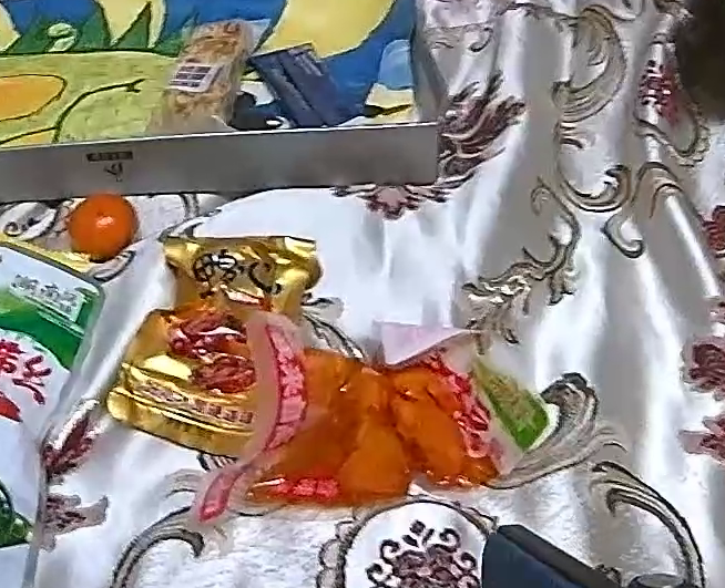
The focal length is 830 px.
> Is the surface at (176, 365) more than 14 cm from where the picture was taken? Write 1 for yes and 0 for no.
1
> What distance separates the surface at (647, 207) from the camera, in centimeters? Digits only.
38.9
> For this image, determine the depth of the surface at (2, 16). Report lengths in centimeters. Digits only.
58.1
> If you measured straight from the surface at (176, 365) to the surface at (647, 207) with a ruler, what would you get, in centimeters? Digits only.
23.7
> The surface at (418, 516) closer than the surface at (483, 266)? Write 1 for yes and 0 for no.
1
